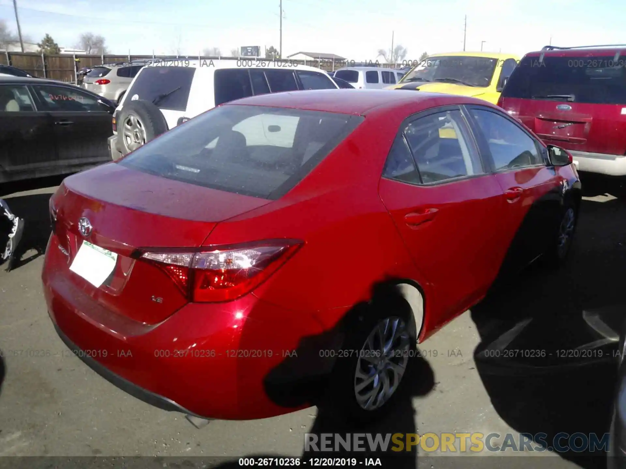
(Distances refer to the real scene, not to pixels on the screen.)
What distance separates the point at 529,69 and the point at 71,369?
690cm

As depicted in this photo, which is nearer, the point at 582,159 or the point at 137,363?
the point at 137,363

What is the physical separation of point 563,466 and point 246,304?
175cm

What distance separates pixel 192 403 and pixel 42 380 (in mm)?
1411

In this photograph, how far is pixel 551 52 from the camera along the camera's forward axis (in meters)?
7.39

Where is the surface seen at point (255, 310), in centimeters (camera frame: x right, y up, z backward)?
(-22, -29, -208)

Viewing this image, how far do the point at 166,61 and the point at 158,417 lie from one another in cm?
570

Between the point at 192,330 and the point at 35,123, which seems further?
the point at 35,123

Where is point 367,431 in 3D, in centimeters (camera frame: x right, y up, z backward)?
(27, -98, -273)

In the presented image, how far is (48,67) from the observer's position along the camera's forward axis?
30.2m

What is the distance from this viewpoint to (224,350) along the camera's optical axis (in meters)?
2.07

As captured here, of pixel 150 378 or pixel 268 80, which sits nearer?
pixel 150 378

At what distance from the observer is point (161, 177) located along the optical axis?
2.64 m

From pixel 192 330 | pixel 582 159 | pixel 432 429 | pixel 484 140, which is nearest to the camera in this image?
pixel 192 330

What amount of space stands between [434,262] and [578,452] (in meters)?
1.16

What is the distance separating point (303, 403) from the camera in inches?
93.0

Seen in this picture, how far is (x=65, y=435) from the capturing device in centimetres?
267

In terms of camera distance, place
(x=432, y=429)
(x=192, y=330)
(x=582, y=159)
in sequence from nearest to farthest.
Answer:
(x=192, y=330) → (x=432, y=429) → (x=582, y=159)

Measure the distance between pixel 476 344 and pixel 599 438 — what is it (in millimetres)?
999

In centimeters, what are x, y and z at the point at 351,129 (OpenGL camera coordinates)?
(19, 53, -275)

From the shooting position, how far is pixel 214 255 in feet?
6.72

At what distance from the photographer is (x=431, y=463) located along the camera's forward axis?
2.59 m

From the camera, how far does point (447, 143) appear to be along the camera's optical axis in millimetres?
3223
